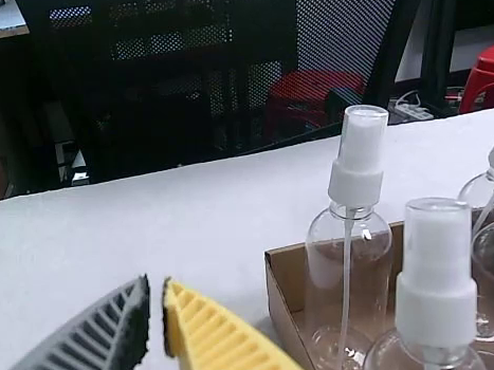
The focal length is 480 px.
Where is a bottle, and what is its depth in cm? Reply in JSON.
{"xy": [348, 244], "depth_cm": 23.6}
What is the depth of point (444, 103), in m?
2.136
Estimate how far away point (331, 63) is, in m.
0.632
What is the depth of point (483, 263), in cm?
22.4
